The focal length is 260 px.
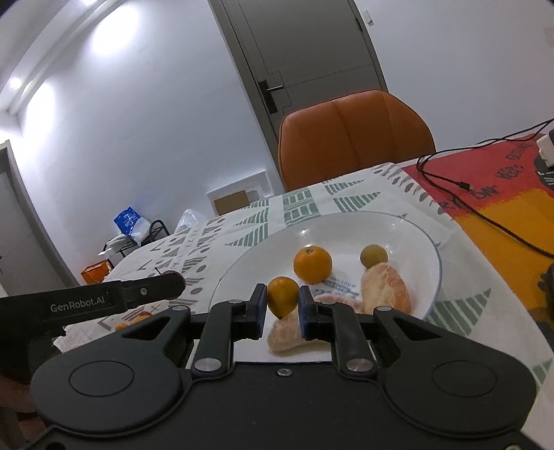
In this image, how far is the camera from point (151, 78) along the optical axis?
142.0 cm

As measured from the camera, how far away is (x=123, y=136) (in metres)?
1.601

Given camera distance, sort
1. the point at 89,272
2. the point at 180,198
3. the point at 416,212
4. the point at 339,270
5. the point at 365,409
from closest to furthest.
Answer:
the point at 365,409, the point at 339,270, the point at 416,212, the point at 180,198, the point at 89,272

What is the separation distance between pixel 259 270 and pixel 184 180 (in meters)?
1.690

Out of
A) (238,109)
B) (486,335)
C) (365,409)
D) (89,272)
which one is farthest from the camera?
(89,272)

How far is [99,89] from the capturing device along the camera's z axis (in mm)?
1411

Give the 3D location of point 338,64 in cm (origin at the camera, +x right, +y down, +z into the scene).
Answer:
(34.0, -105.1, 139.1)

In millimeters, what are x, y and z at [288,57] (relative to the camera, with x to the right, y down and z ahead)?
(26, -1081, 1385)

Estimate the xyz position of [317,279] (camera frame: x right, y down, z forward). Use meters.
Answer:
(0.032, 0.050, 0.249)

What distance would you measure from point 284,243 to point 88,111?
2210 millimetres

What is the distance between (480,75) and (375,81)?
0.970 m

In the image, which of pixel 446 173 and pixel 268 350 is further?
pixel 446 173

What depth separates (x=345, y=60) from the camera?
137.5 centimetres

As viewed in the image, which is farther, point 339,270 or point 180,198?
point 180,198

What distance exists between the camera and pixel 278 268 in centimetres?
28.3

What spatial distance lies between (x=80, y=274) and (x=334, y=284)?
3051 mm

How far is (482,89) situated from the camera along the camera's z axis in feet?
1.940

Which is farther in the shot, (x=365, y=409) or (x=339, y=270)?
(x=339, y=270)

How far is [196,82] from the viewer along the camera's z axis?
1.455 metres

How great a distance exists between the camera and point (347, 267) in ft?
0.845

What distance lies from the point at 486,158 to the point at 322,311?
48.6 centimetres

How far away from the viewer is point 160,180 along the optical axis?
5.783ft

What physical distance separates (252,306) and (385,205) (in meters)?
0.295
